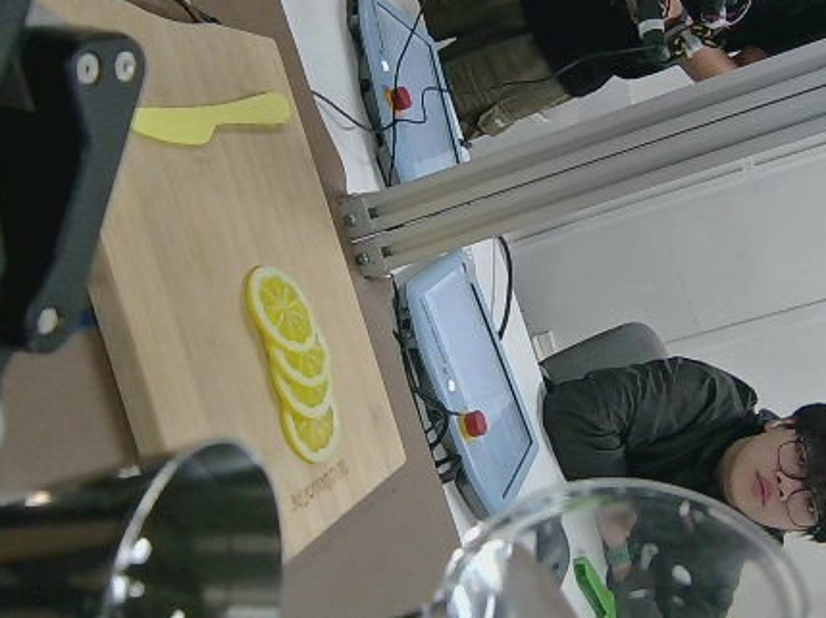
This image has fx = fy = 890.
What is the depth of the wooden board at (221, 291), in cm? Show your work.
Real span ≈ 24.1 cm
Edge pixels: (178, 146), (300, 550)
Apparent span = √((300 - 178)² + (550 - 146)²) = 422 px
Depth = focal length · real span / apparent span = 890 · 24.1 / 422 = 50.8 cm
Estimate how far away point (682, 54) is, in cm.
135.1
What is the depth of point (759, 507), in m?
1.382
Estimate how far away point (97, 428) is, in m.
0.415
